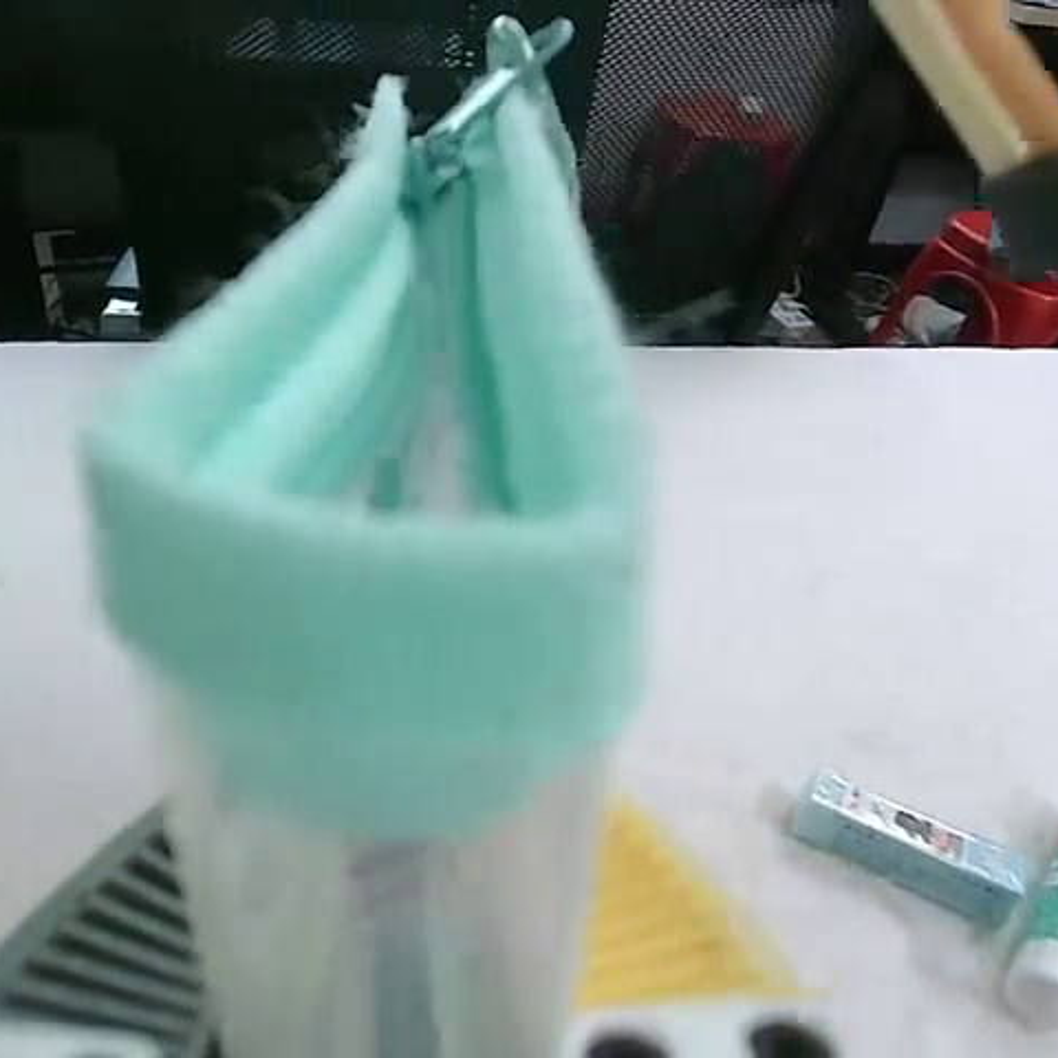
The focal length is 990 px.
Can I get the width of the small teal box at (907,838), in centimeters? ~2.1 cm.
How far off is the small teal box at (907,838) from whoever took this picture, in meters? ~0.269 m.
